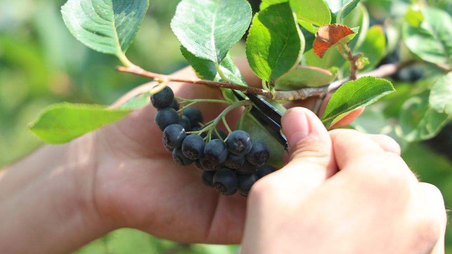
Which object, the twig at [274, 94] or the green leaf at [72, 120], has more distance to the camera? the twig
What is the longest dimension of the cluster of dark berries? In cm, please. 7.4 cm
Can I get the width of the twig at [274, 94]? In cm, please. 0.4 cm
